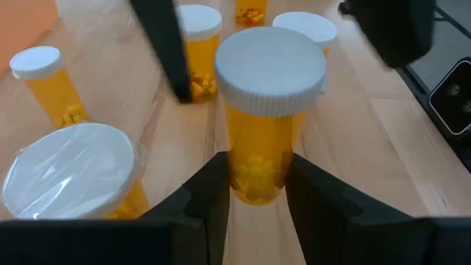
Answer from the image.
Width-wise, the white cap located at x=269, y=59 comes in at 0.023 meters.
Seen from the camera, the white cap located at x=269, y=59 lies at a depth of 0.060 meters.
